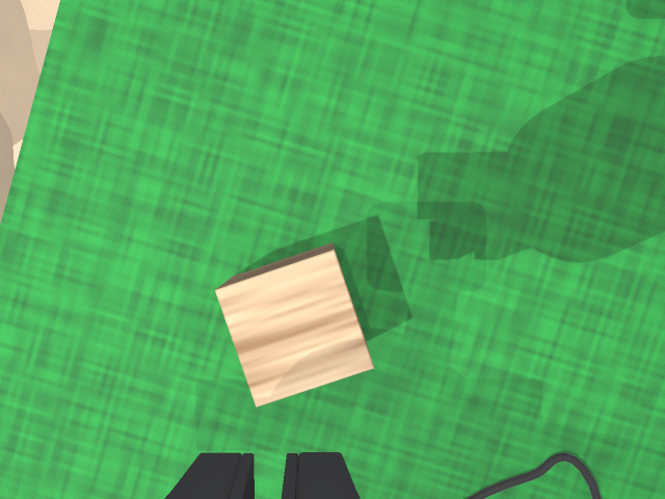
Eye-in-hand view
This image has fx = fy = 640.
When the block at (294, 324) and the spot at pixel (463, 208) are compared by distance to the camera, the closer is the block at (294, 324).
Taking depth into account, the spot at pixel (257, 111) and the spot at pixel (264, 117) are 0.4 centimetres apart.
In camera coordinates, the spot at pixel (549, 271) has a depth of 29.2 centimetres.
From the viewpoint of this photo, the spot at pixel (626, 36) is 28.5 centimetres away.
